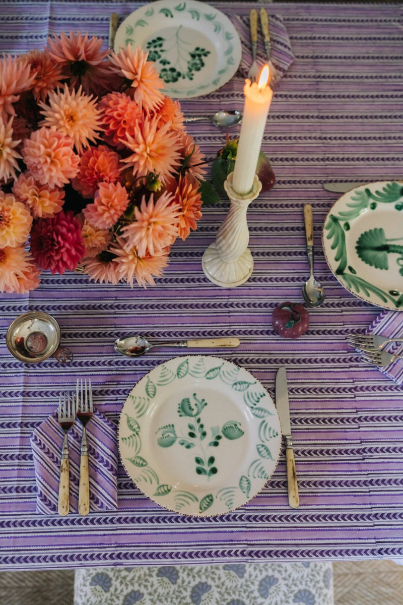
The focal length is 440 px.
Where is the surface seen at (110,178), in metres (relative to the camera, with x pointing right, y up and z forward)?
(-0.10, 0.13, 0.47)

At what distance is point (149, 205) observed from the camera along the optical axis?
0.47 meters

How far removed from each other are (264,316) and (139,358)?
223mm

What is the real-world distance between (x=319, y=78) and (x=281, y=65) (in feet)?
0.28

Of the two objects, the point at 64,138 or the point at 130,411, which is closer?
the point at 64,138

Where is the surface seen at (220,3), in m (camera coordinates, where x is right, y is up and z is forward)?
(0.04, 0.66, 0.96)

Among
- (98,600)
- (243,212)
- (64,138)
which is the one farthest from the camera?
(98,600)

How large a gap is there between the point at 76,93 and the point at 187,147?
0.15 meters

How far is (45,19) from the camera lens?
92cm

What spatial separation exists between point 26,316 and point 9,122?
13.3 inches

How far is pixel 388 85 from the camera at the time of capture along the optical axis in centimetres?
92

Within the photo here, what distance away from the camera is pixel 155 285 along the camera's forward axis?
76 centimetres

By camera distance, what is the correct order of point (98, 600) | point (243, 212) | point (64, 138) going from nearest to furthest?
point (64, 138)
point (243, 212)
point (98, 600)

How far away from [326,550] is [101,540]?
0.33 m

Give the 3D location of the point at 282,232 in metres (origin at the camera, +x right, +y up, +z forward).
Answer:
(0.15, 0.13, 0.80)

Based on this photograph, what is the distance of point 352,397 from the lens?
0.72m

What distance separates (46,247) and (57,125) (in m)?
0.13

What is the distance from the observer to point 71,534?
637mm

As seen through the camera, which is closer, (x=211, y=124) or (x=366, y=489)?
(x=366, y=489)

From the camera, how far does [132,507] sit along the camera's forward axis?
0.65 meters

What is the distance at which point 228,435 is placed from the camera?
0.66 meters

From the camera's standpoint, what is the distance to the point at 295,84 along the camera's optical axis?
91 centimetres

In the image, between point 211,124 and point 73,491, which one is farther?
point 211,124
